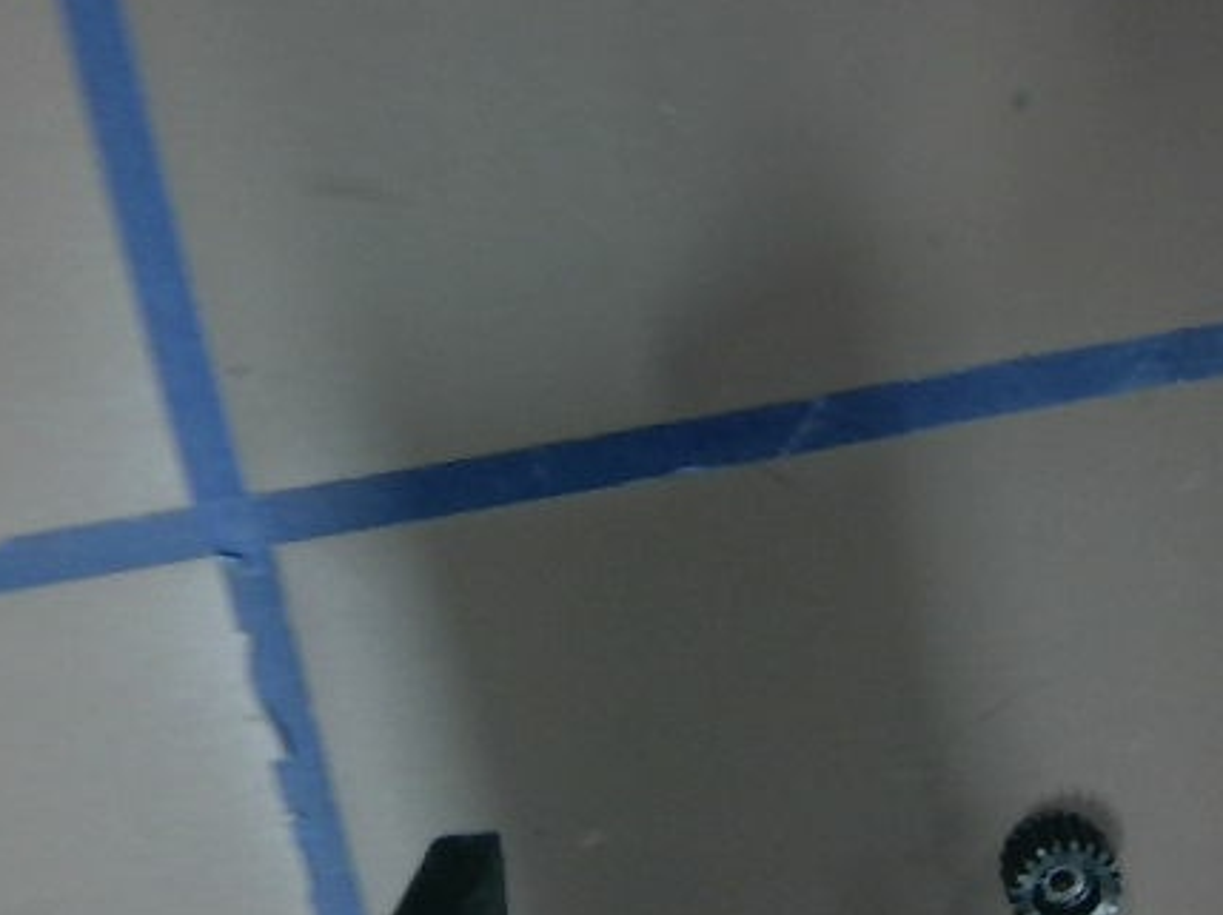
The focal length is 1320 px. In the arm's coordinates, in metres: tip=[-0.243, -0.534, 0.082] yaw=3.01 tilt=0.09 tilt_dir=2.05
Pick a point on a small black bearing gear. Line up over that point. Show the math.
Small black bearing gear: at (1059, 870)
Where the gripper would land: (841, 602)
Offset right in the picture ≈ 0.042 m
Offset up in the picture ≈ -0.055 m
Picture right, in the arm's axes = (cos(yaw), sin(yaw)) = (cos(3.01), sin(3.01)) = (-0.991, 0.131)
Picture up, in the arm's axes = (-sin(yaw), cos(yaw)) = (-0.131, -0.991)
Move = offset right × picture right + offset up × picture up = 0.042 × (-0.991, 0.131) + (-0.055) × (-0.131, -0.991) = (-0.034, 0.060) m
New position = tip + move = (-0.243, -0.534) + (-0.034, 0.060) = (-0.277, -0.474) m
Length of the move = √((-0.034)² + 0.060²) = 0.069 m
Lined up to begin with (within 0.02 m)? 0.069 ≥ 0.02, so no
